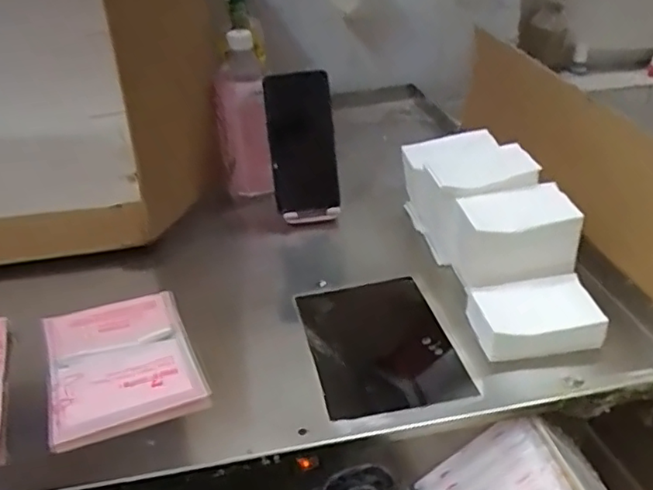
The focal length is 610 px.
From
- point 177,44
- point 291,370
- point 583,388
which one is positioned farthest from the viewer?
point 291,370

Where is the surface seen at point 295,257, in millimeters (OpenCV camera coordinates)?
(-36, 15, 714)

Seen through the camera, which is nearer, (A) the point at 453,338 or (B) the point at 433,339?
(A) the point at 453,338

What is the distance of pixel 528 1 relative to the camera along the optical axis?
1232 mm

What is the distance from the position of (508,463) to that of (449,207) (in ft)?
0.79

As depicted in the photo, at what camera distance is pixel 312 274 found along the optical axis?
0.71 m

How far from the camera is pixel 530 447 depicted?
1.612 feet

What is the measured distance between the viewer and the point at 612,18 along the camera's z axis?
4.414ft

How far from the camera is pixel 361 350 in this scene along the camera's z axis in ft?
2.28

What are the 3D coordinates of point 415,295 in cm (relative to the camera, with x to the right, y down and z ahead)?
(9.4, 5.3, 64.9)

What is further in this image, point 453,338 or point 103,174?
point 103,174

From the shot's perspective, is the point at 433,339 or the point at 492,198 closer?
the point at 492,198

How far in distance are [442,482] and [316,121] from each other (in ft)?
1.38

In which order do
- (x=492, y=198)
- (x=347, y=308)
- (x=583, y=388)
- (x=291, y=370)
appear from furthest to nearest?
(x=291, y=370) > (x=347, y=308) > (x=492, y=198) > (x=583, y=388)

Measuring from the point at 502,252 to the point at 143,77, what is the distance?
0.35 metres

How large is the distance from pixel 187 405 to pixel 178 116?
0.24 m

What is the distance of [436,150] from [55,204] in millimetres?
474

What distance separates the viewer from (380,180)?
823mm

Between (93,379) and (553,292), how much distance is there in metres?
0.40

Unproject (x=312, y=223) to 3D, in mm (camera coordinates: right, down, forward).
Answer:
(-16, -26, 738)

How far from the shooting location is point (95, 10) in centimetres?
68.5

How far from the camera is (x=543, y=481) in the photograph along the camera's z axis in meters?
0.47

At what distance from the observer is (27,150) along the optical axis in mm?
729
